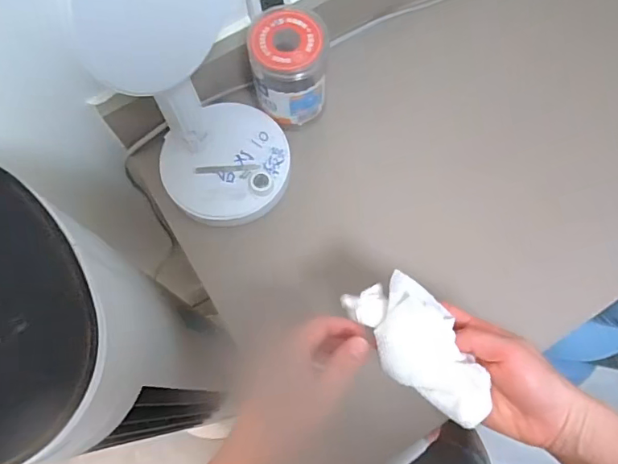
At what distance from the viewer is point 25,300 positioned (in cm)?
43.4

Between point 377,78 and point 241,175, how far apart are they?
0.210m

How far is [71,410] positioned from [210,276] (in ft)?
0.814

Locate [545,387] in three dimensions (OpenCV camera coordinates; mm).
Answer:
(170, 111, 351)

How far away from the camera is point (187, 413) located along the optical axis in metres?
0.552

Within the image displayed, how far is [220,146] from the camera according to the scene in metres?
0.568

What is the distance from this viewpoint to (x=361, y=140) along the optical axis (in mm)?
607

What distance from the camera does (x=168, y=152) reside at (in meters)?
0.566

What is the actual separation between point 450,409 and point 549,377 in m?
0.074

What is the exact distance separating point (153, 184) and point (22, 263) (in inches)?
6.53

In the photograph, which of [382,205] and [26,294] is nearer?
[26,294]

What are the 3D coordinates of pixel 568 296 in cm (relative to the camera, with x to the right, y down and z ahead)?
(28.9, 7.2, 54.6)

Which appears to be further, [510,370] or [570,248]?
[570,248]

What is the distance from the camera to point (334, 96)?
2.016 ft

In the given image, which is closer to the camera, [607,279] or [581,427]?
[581,427]

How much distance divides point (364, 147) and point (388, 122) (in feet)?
0.137

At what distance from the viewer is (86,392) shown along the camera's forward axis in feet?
1.126

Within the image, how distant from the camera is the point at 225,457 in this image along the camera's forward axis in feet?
1.115

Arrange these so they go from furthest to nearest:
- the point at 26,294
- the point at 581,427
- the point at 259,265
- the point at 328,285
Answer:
the point at 259,265 → the point at 328,285 → the point at 26,294 → the point at 581,427

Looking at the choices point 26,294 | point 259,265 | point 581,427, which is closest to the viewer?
point 581,427

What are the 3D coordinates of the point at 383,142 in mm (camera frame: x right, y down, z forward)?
(92, -109, 603)

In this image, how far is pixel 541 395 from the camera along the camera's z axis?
1.155 ft

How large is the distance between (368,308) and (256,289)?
230 millimetres
